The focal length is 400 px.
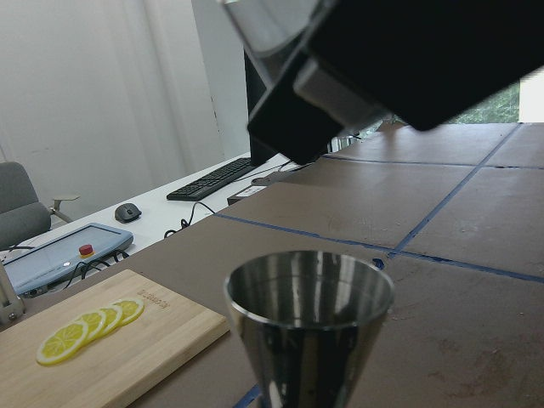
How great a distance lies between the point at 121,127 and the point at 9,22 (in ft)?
2.700

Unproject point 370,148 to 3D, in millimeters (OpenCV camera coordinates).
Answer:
(275, -163, 1115)

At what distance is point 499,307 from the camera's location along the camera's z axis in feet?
1.338

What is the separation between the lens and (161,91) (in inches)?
100.10

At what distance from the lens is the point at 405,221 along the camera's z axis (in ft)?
2.091

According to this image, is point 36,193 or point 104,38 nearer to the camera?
point 36,193

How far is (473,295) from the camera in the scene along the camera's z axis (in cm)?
43.4

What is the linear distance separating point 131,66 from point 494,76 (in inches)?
111.91

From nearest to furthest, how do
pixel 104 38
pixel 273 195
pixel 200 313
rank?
pixel 200 313 < pixel 273 195 < pixel 104 38

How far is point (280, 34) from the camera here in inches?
3.76

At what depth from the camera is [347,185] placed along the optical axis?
0.850 m

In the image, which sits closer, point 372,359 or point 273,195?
point 372,359

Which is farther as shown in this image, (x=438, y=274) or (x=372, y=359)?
(x=438, y=274)

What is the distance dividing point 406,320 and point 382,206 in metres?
0.322

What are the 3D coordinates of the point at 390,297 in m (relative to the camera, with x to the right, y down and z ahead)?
(0.067, 0.052, 0.223)

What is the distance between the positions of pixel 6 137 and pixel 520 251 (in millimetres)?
2476

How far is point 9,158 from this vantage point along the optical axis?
7.186 ft

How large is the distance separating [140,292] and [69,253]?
52.3 cm

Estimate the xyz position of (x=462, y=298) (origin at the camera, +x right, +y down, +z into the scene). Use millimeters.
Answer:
(208, 101, 431)

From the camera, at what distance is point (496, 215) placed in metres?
0.602

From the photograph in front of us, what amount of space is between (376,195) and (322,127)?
68.8 centimetres

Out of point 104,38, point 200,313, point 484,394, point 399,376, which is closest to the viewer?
point 484,394

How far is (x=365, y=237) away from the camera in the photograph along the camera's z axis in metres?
0.606
